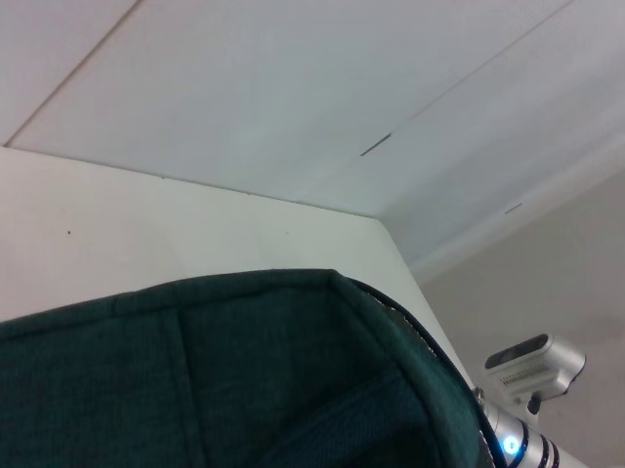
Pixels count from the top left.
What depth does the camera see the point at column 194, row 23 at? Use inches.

14.9 inches

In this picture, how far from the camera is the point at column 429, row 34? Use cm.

50.5 centimetres

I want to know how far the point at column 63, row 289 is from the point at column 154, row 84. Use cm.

15.1 centimetres

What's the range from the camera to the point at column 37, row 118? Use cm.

39.5 centimetres

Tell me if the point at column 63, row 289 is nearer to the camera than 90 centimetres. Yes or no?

yes

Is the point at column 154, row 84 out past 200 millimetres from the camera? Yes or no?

yes

